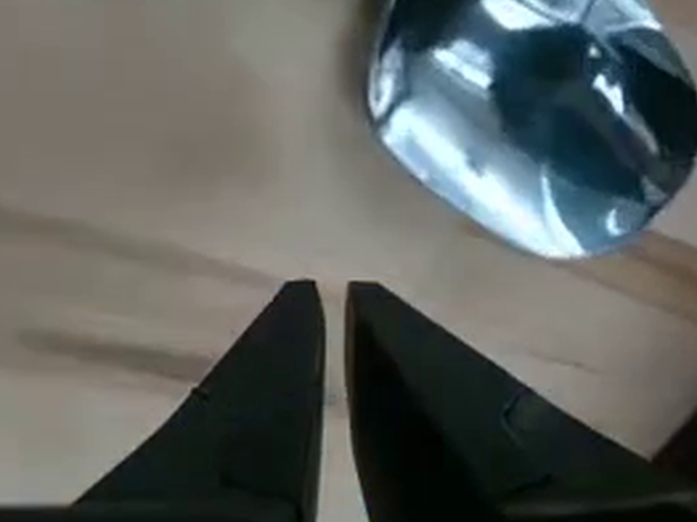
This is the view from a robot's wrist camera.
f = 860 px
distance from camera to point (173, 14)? About 96 mm
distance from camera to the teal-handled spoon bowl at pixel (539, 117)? About 115 mm
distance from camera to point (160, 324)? About 124 mm
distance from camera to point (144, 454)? About 64 mm
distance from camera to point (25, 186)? About 102 mm
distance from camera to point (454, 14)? About 105 mm
